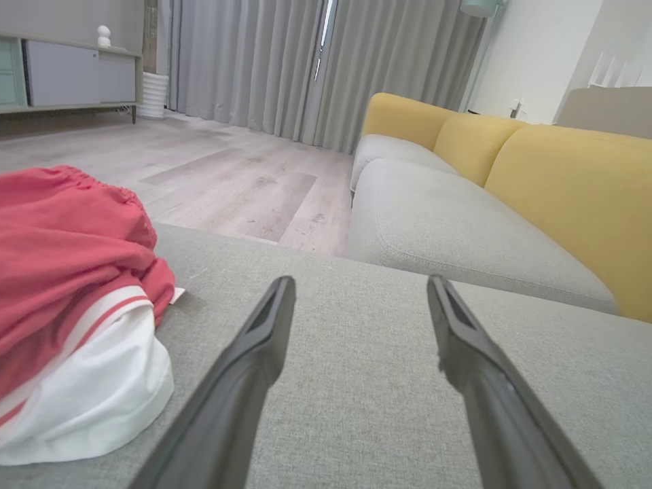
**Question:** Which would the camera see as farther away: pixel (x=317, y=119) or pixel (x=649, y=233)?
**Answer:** pixel (x=317, y=119)

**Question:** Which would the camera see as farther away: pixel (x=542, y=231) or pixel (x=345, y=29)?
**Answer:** pixel (x=345, y=29)

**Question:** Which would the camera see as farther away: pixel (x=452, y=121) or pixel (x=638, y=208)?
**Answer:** pixel (x=452, y=121)

